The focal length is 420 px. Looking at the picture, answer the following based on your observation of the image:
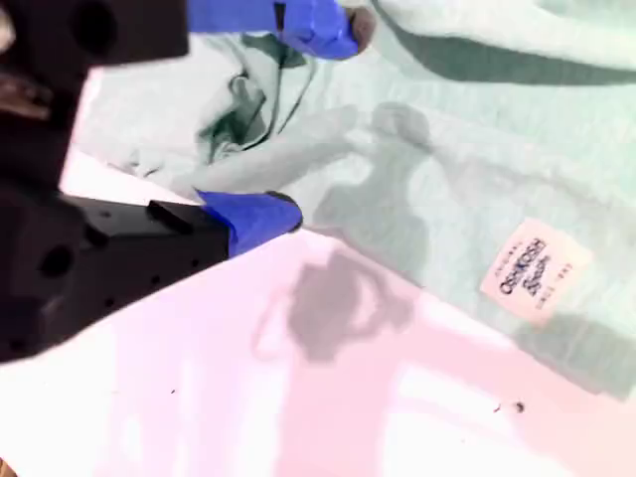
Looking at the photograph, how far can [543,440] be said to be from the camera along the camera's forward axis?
127 mm

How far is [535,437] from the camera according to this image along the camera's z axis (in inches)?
5.06

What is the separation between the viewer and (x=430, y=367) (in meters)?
0.146

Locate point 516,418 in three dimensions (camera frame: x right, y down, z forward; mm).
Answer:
(53, 62, 131)

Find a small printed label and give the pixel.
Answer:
(526, 268)

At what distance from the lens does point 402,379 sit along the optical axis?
152mm

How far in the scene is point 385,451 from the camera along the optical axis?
6.28 inches

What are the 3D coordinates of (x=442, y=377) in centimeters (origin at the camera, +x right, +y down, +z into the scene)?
(3.4, 5.4, 14.4)

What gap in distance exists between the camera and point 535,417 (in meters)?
0.128

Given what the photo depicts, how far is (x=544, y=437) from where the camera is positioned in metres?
0.127

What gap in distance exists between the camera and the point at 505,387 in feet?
0.432
